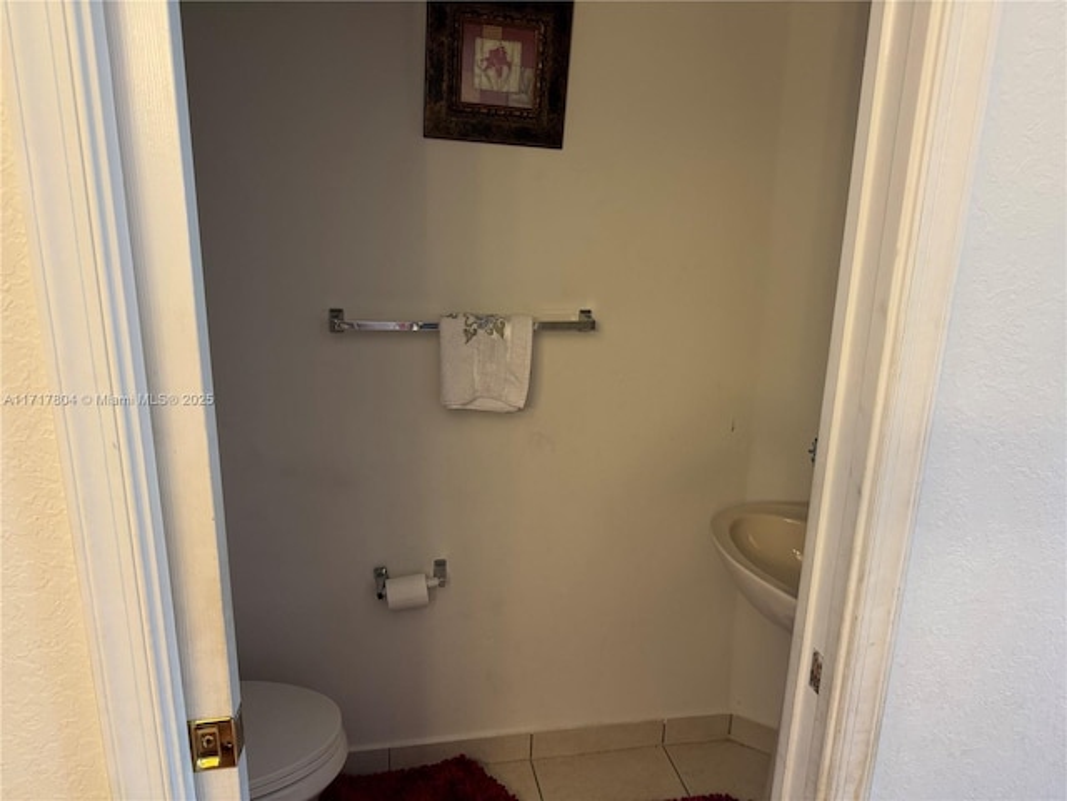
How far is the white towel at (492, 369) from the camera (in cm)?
178.6
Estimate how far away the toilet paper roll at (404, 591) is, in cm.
188.6
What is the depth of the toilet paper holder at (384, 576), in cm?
195.0
